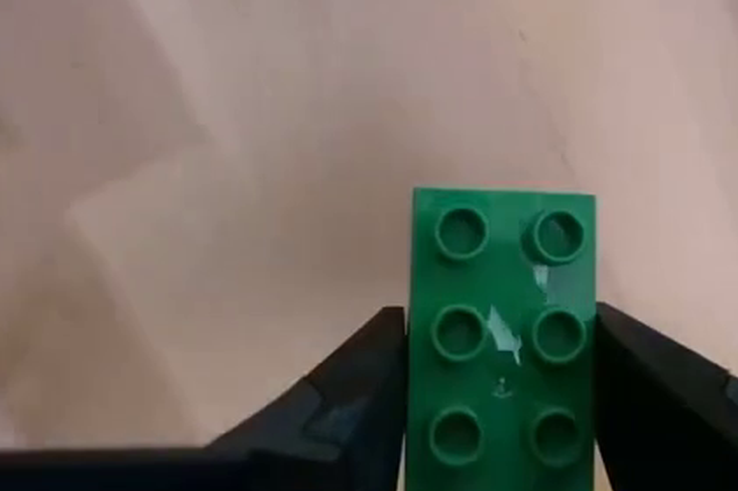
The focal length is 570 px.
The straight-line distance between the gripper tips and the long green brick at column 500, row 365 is 17 mm.
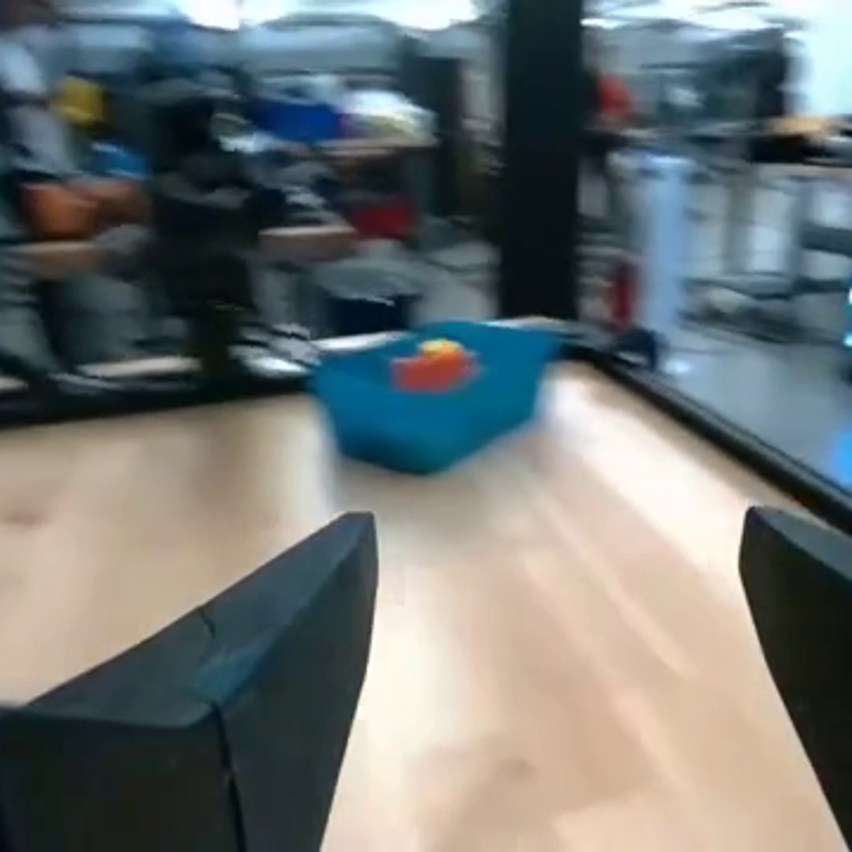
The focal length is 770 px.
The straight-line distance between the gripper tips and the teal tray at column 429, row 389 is 436 mm.
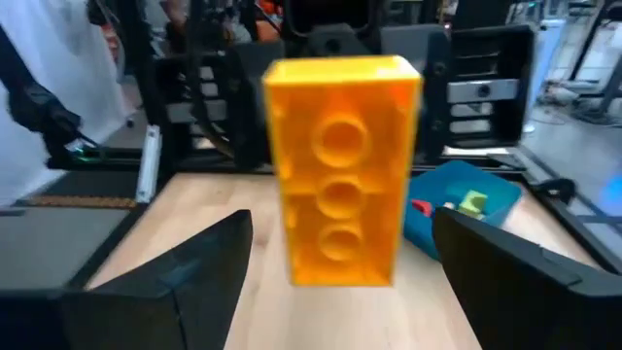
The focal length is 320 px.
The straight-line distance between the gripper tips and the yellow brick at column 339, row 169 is 42 mm.
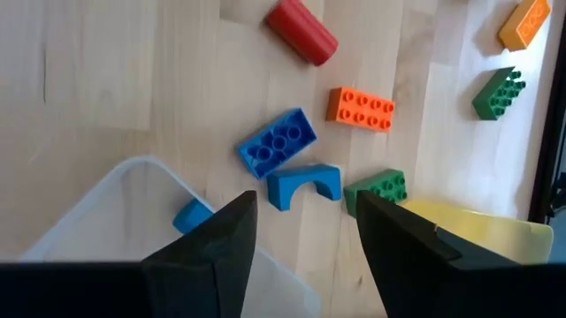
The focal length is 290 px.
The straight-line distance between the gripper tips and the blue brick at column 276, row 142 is 143 mm.
